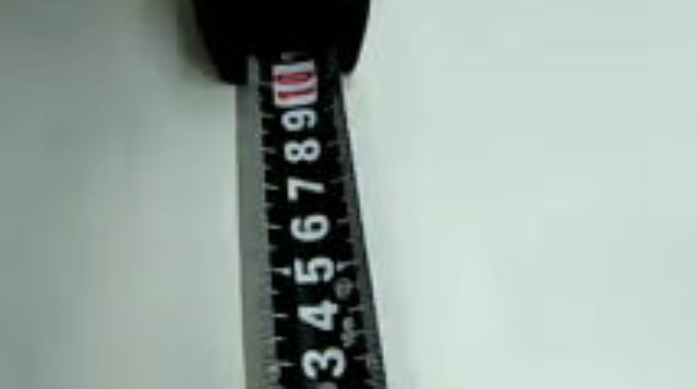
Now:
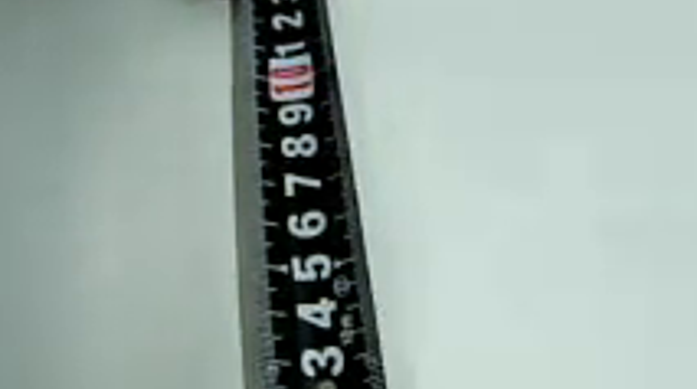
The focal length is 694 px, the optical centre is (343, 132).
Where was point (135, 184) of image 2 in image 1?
[131, 278]
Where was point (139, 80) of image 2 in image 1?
[134, 160]
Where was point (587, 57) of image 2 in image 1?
[610, 135]
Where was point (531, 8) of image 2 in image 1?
[551, 80]
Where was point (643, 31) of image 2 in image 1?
[668, 104]
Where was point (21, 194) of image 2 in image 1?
[12, 283]
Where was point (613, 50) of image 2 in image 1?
[637, 127]
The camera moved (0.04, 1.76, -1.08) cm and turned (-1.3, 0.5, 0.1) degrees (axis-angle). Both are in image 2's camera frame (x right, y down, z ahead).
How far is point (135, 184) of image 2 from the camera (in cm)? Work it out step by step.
Same point in image 1: (131, 278)
Lens distortion: too large to triangulate
Estimated depth ≈ 16.3 cm
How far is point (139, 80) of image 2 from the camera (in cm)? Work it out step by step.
Same point in image 1: (134, 160)
Lens distortion: too large to triangulate
Estimated depth ≈ 18.1 cm
